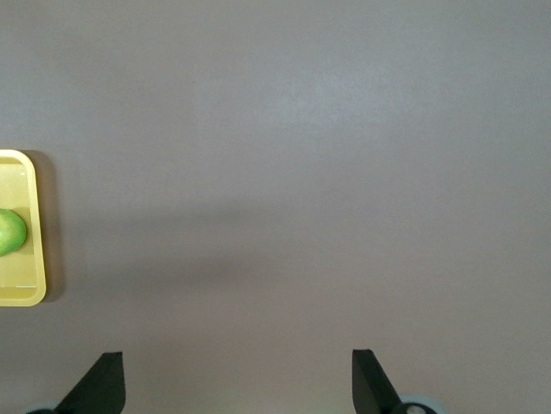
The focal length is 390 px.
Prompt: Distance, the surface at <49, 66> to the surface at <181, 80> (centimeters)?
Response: 21

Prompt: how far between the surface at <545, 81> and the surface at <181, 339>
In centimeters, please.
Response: 73

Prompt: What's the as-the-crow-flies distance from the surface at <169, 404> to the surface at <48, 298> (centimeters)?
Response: 29

